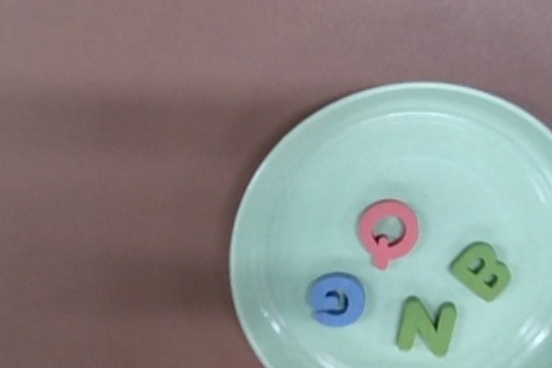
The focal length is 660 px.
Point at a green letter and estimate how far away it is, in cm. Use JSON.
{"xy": [437, 333], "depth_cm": 37.5}
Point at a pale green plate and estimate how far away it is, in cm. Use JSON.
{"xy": [483, 171], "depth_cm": 35.3}
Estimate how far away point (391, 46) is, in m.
0.342
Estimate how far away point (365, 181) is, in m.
0.360
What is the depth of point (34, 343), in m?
0.403
